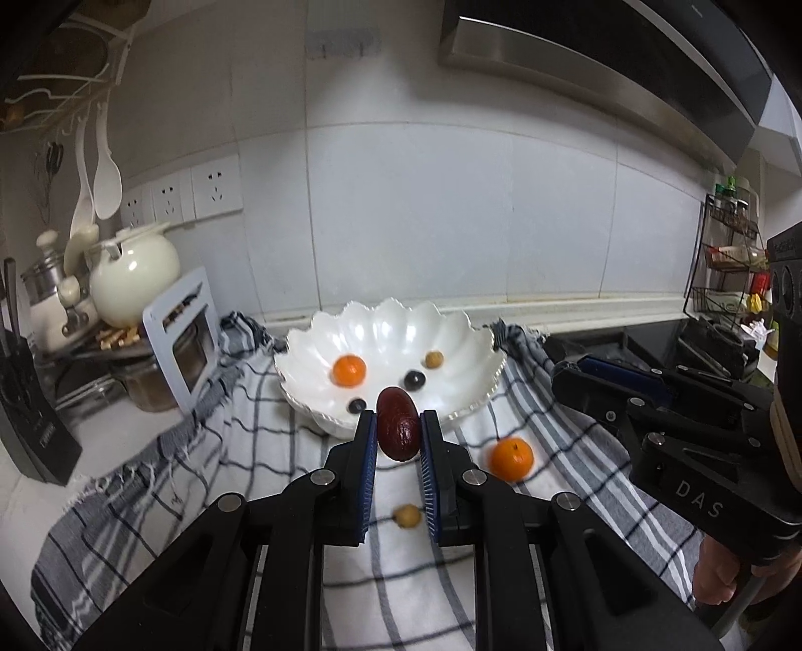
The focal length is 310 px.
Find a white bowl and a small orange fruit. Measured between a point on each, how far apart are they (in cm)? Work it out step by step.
White bowl: at (466, 346), depth ~ 43.7 cm
Small orange fruit: at (349, 369), depth ~ 39.3 cm
Offset in the image plane ~ 16.5 cm
Depth offset = 43.7 - 39.3 = 4.4 cm
Distance = sqrt(offset in the image plane**2 + depth offset**2) = sqrt(16.5**2 + 4.4**2) = 17.1 cm
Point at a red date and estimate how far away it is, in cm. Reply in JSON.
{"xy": [399, 426], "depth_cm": 11.4}
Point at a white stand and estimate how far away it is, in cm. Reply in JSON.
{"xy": [183, 346], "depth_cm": 35.9}
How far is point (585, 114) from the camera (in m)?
0.377
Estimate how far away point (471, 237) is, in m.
0.485
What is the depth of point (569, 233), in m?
0.500
